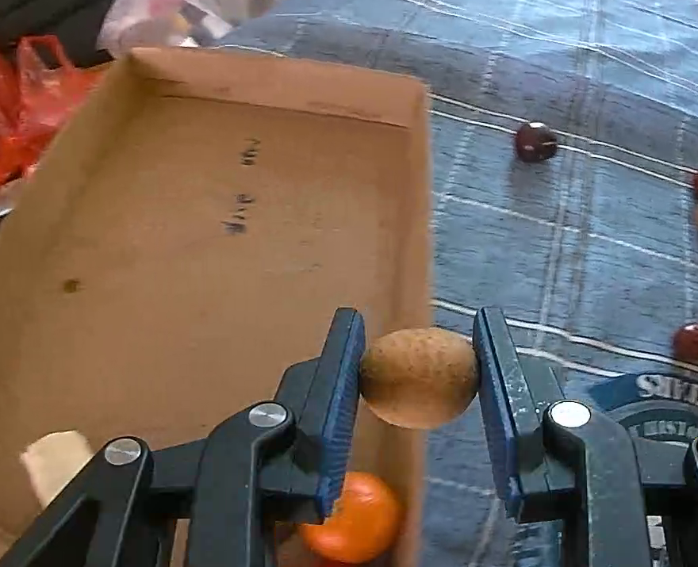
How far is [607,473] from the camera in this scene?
0.212 feet

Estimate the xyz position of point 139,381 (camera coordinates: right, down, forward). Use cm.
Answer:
(-9.5, 4.7, 20.7)

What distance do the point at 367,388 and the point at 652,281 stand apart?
207 millimetres

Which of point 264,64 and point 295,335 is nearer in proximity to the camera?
point 295,335

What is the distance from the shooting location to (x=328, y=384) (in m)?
0.096

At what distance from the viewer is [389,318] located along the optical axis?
23.1 centimetres

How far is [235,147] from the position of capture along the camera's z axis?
0.282 meters

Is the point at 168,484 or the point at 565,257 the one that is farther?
the point at 565,257

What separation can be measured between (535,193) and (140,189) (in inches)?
9.15

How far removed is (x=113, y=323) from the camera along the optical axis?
22.0cm

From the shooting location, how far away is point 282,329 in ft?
0.738

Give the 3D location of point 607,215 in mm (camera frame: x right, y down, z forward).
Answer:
(154, -37, 263)

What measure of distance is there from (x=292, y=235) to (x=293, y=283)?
29 millimetres

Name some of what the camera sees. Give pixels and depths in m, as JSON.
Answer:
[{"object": "kiwi", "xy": [417, 377], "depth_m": 0.106}, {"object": "box", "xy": [187, 231], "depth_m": 0.250}]

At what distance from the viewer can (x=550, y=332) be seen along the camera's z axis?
22.5 centimetres

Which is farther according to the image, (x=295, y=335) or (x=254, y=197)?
(x=254, y=197)

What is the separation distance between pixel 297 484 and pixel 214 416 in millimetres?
137

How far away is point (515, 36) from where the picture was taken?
0.364 m
